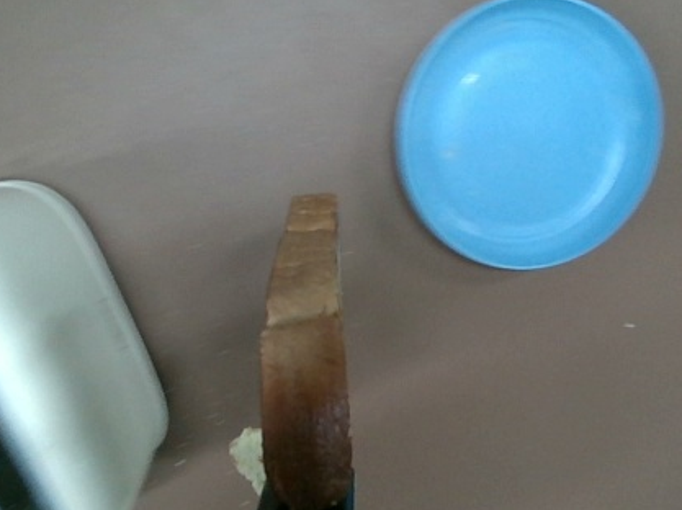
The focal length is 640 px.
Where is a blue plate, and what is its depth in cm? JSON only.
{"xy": [530, 129], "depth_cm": 47.7}
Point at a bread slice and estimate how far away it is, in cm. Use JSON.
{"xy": [306, 353], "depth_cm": 14.0}
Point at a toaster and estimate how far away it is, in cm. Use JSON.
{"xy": [0, 353], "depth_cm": 30.9}
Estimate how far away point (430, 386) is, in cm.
52.1
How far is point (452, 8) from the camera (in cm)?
45.9
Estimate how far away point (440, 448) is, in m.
0.534
